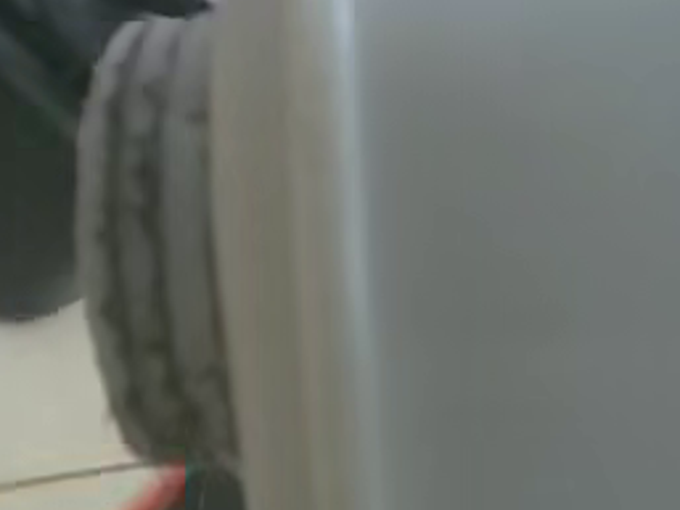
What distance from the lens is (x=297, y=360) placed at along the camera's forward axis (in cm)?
5.2

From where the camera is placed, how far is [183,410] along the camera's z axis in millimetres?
57

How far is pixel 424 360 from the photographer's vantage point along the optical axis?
5.2cm

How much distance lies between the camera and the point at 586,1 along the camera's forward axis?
5.2cm

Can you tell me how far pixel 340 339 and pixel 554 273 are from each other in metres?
0.011

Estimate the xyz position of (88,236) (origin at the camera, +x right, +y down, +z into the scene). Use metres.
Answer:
(-0.014, -0.001, 0.057)

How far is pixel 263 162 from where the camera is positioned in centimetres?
5.1

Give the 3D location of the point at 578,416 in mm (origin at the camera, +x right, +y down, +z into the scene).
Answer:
(12, 8, 52)

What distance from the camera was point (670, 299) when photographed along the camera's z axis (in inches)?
2.04

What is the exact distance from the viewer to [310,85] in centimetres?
5.0

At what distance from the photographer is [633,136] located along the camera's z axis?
0.168 ft

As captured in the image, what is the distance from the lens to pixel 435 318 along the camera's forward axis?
5.2 cm

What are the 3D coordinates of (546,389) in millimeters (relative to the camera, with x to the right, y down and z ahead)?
(10, 7, 52)
